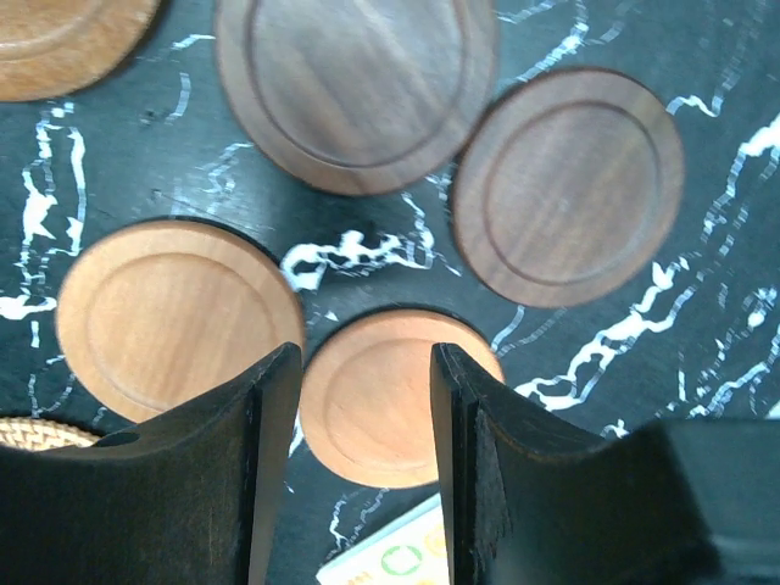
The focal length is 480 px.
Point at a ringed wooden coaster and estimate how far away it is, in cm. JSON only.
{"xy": [567, 189], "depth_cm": 17.7}
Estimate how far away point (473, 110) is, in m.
0.160
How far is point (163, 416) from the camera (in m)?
0.086
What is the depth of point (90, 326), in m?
0.176
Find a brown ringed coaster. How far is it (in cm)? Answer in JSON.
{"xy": [172, 305], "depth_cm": 17.6}
